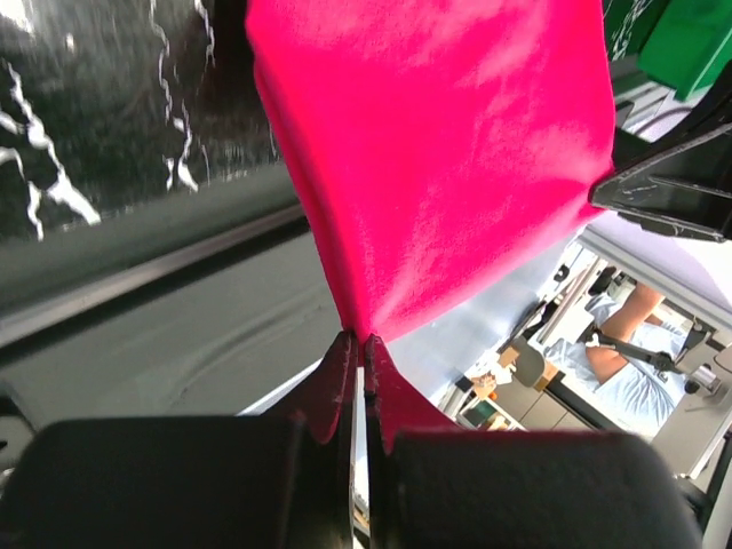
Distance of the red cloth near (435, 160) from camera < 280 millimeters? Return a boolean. true
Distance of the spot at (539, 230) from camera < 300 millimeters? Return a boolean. true
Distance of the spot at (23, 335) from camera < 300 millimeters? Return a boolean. true
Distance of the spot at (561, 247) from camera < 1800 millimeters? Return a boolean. true
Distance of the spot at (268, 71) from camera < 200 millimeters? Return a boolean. true
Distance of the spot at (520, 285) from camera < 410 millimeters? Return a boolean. false
